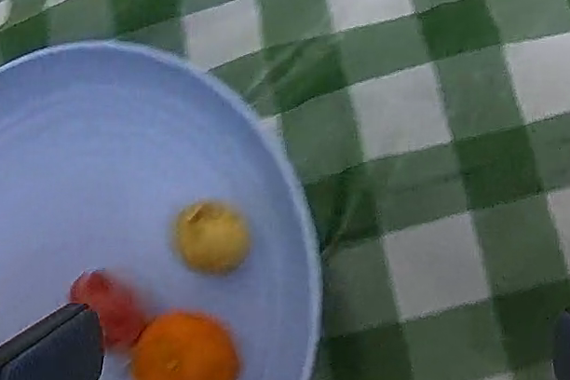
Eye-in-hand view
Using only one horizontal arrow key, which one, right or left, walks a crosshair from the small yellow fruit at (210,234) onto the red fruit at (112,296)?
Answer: left
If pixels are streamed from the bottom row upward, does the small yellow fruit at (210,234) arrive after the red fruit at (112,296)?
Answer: yes
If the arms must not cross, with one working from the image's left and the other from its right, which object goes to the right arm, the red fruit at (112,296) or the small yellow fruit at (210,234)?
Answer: the small yellow fruit
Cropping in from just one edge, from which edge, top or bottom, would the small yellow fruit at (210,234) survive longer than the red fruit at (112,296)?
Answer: bottom
